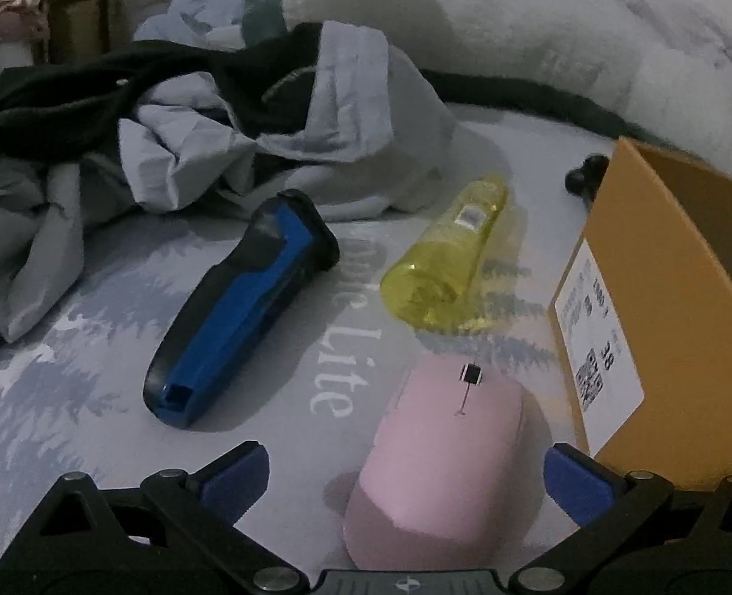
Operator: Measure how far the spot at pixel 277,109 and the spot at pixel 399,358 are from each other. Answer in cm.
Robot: roughly 20.1cm
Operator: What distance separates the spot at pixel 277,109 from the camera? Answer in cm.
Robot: roughly 29.9cm
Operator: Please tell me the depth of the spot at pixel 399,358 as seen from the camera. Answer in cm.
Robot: roughly 22.0cm
